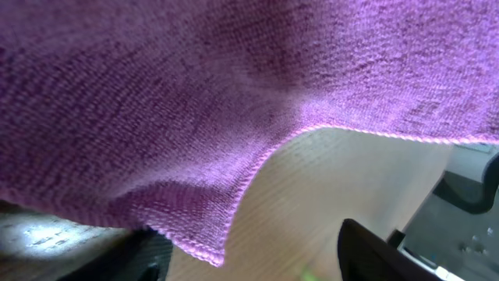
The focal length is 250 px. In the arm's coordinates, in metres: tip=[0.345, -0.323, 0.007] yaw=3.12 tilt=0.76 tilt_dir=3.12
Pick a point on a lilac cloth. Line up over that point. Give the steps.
Lilac cloth: at (160, 90)
Where the gripper would land: (221, 208)
Gap right in the picture ≈ -0.018 m
Gap up in the picture ≈ 0.053 m
Picture right, in the arm's axes = (cos(yaw), sin(yaw)) = (cos(3.12), sin(3.12)) = (-1.000, 0.022)
Picture up, in the arm's axes = (-sin(yaw), cos(yaw)) = (-0.022, -1.000)
Move = gap right × picture right + gap up × picture up = -0.018 × (-1.000, 0.022) + 0.053 × (-0.022, -1.000) = (0.017, -0.053) m
Target = tip + move = (0.345, -0.323) + (0.017, -0.053) = (0.362, -0.376) m
Distance to move = √(0.017² + (-0.053)²) = 0.056 m
Lined up before moving (within 0.02 m)? 0.056 ≥ 0.02, so no
